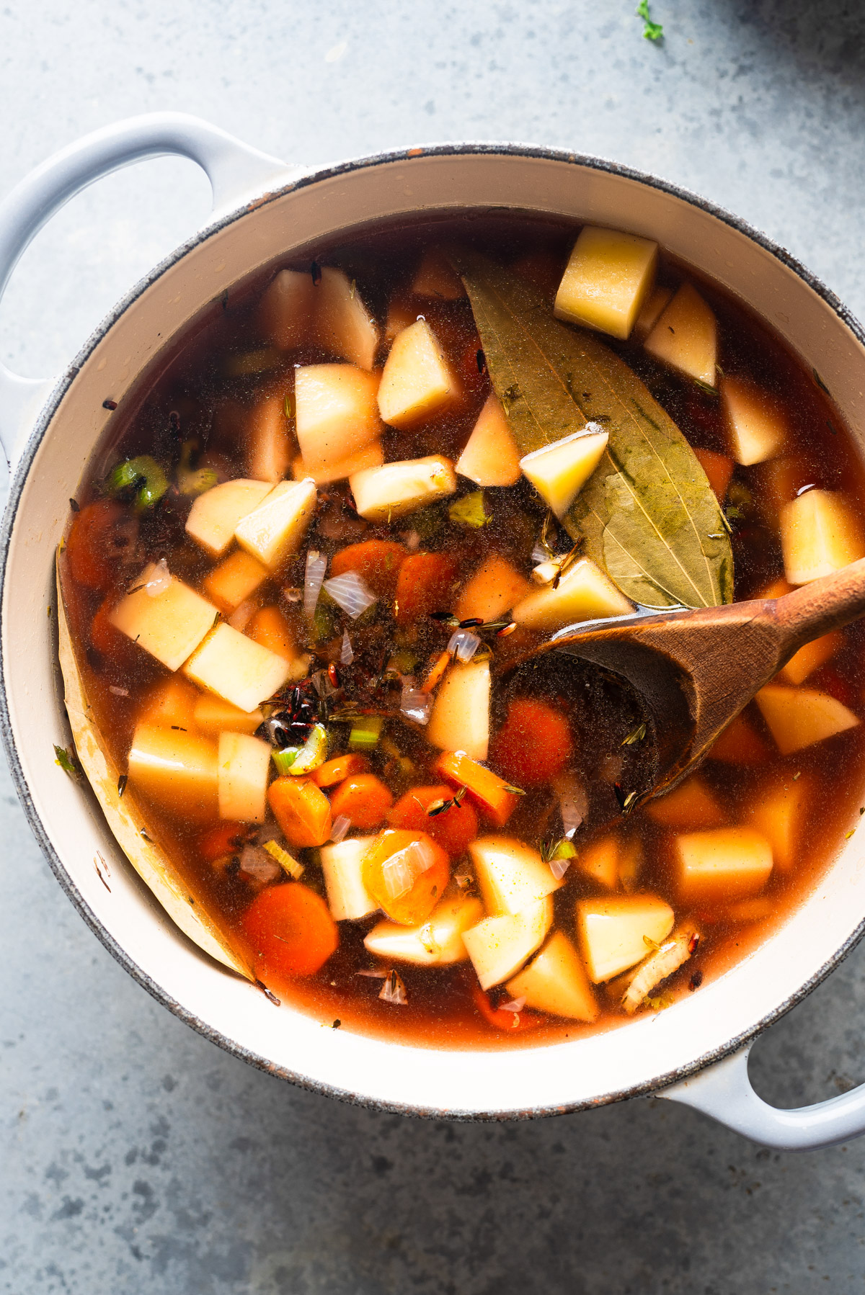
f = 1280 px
> What's the z-distance of the sliced carrot seen at [290, 934] from the camera? Round it.
It's roughly 33 cm from the lens.
> What's the as-the-crow-flies distance from the diced potato seen at [428, 935] to the potato chunk seen at [572, 600]? Round it.
9 cm or so.
> How much distance separates the camera from the diced potato seen at [428, 935]? Round it.
Approximately 32 cm.
> The carrot slice seen at [405, 874] to the sliced carrot seen at [290, 934], how far? Round it.
Roughly 3 cm in a straight line.
> Please tell me the depth of the bay leaf seen at [637, 460] as seen from the camera. Round it.
Roughly 31 cm from the viewpoint.
> Could you tell me how far apart the bay leaf seen at [637, 460] and pixel [41, 260] really are? Round it.
About 17 cm.
